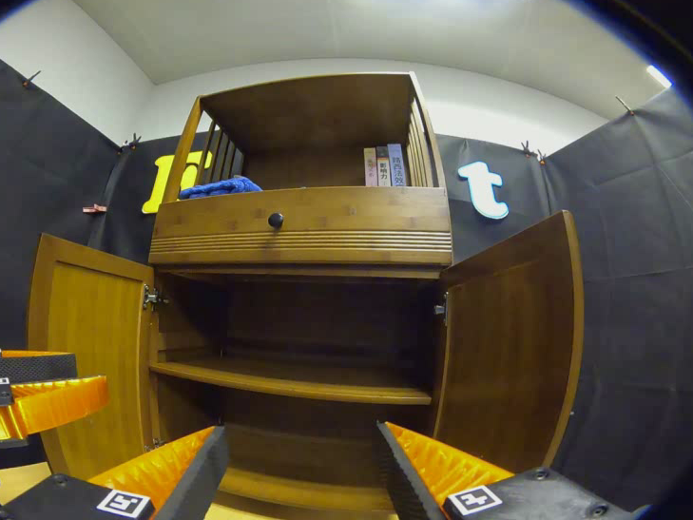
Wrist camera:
Relative to the spot at pixel (463,347), the spot at pixel (95,221) is further back by 592 mm.
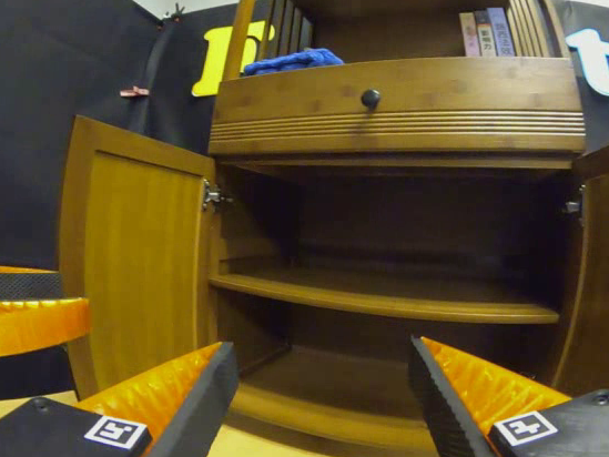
Relative to the spot at pixel (118,395), the spot at pixel (542,366) is further back by 300 mm.
